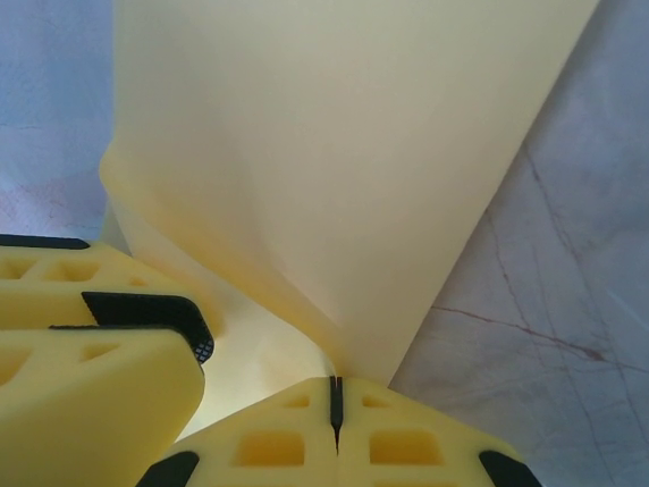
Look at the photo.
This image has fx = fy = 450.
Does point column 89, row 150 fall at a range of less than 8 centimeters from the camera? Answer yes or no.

No.

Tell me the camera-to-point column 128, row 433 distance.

7.2 centimeters.

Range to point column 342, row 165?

8.0 centimeters.

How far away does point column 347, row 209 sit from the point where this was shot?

8.3 centimeters.

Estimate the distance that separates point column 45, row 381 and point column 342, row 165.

5.7 centimeters.

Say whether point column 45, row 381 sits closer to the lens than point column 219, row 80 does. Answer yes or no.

Yes.

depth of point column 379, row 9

6.7 centimeters.

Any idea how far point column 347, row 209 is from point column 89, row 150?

9.1 centimeters.

